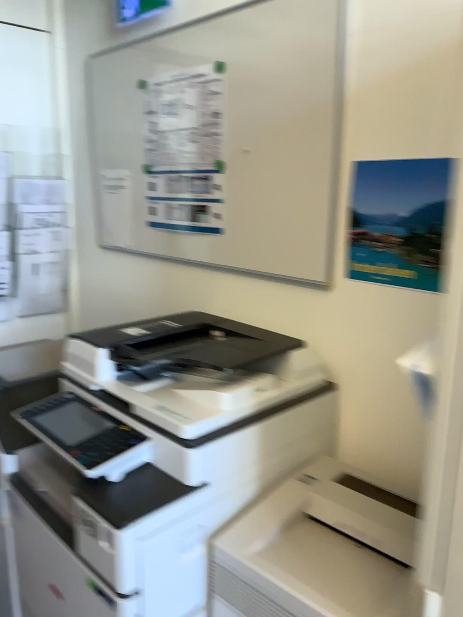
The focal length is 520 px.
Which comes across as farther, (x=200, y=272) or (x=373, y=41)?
(x=200, y=272)

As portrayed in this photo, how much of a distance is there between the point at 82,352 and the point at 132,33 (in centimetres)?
104

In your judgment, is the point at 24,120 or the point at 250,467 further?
the point at 24,120

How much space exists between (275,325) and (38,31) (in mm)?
1624

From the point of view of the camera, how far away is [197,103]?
1.59 meters

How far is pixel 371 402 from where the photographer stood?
1.32m

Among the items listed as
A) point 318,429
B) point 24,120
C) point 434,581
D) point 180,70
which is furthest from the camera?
point 24,120

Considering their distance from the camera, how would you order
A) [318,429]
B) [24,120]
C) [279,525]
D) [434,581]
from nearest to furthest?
1. [434,581]
2. [279,525]
3. [318,429]
4. [24,120]

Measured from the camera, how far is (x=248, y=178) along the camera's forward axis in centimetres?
153

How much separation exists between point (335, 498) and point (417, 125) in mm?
802

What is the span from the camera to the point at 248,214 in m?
1.55

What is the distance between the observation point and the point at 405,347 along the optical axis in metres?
1.32

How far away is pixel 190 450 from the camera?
111 cm

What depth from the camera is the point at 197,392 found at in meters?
1.21

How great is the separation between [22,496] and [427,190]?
45.7 inches

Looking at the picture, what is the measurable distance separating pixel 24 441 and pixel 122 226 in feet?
2.93

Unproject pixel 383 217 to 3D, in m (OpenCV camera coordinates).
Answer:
(0.36, -0.20, 1.22)

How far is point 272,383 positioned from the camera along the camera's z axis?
124 cm

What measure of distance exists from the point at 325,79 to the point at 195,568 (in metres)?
1.19

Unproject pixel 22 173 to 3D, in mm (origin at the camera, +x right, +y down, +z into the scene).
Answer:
(-896, -550, 2219)

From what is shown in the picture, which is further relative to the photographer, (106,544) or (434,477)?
(106,544)

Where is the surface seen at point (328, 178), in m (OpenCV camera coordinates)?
(0.25, -0.31, 1.31)

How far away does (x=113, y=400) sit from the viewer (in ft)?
3.84
